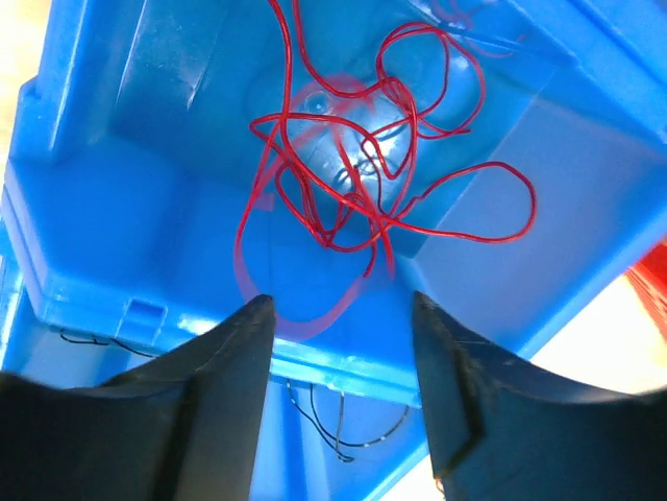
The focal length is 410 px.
how far sideways is the blue bin at (x=136, y=156) from the tool tip
Give it in metres.

Approximately 0.106 m to the left.

how much do we shift the wrist sideways to center the fingers on the red basket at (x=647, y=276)
Give it in metres.

0.190 m to the right, approximately.

Given the gripper's current pointing direction, how far ahead of the fingertips is the blue bin at (x=136, y=156) in metres?

Estimated 0.088 m.

What is the depth gap between the gripper fingertips and the red basket, along the approach direction only in metres?

Approx. 0.069 m.

